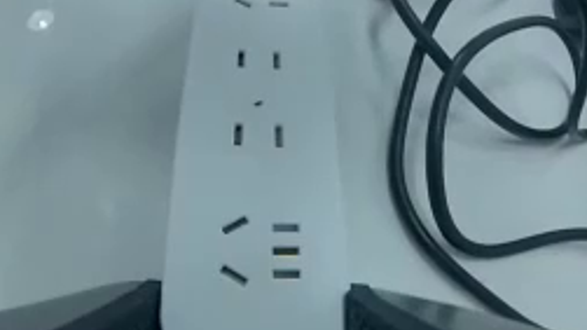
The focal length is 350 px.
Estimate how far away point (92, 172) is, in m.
0.136
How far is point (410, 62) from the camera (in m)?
0.165
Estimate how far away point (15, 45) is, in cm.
16.3
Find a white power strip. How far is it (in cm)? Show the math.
Location: (251, 108)
Edges: (176, 141), (335, 141)
Size in pixels = 335 - 176 = 159 px
True size: about 4.7 cm
Depth = focal length * true size / size in pixels = 350 * 4.7 / 159 = 10.3 cm
